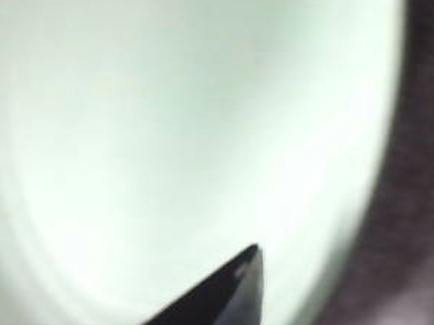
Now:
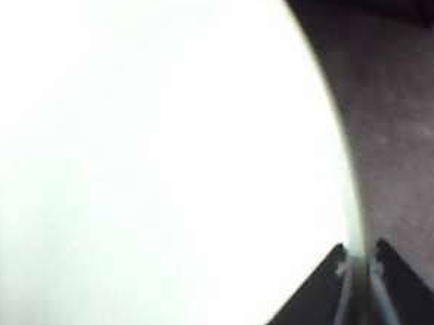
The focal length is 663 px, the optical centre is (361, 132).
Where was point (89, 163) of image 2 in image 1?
out of view
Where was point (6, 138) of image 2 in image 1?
out of view
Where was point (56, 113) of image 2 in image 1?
out of view
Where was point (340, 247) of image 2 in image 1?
on the gripper
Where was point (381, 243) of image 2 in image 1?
on the gripper
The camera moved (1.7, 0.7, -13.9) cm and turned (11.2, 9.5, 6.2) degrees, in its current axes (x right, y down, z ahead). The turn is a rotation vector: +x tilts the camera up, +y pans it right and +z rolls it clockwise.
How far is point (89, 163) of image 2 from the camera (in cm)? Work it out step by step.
Match in image 1: out of view, so can't triangulate
Depth by eye ≈ 18.1 cm
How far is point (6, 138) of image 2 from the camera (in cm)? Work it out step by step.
Match in image 1: out of view, so can't triangulate
Depth by eye ≈ 19.1 cm
